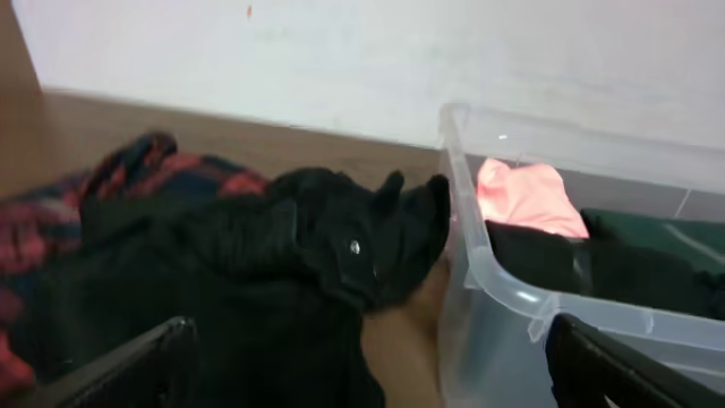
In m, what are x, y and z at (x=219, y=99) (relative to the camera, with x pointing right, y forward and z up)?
(-0.237, 0.598, 0.173)

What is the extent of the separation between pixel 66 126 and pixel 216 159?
10.64 inches

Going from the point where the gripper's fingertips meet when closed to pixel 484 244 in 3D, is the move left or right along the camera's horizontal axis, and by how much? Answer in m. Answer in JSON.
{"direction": "right", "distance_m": 0.063}

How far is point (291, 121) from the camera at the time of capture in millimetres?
613

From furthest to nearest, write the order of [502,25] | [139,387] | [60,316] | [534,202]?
[502,25] > [534,202] > [60,316] > [139,387]

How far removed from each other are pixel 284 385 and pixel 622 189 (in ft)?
1.368

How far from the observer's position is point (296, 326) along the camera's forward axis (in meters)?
0.233

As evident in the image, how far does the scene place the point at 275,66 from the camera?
56.7 cm

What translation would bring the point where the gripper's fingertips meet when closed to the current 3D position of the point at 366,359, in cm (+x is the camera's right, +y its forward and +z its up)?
(0.2, 17.2, -7.9)

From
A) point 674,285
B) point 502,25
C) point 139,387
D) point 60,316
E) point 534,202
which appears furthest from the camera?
point 502,25

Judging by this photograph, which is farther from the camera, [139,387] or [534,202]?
[534,202]

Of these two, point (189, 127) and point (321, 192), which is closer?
point (321, 192)

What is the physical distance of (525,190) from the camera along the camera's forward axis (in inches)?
14.73

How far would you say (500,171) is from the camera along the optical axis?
382 mm

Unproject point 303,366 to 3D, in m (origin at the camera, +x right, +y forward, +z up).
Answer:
(-0.036, 0.214, -0.094)

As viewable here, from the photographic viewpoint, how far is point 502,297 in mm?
167

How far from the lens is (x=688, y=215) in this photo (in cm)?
42.8

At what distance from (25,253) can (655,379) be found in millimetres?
349

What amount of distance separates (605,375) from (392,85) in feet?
1.789

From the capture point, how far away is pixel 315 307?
24.6 cm

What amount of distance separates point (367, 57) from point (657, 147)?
0.387 m

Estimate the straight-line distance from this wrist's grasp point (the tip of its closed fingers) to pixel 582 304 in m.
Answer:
0.121

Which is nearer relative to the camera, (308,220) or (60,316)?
(60,316)

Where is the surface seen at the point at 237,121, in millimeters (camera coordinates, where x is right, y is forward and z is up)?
(-206, 592, 134)

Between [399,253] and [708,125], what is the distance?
0.611m

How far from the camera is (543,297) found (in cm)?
16.3

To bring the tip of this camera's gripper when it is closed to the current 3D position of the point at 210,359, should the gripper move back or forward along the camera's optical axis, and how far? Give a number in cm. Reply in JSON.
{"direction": "forward", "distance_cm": 10.6}
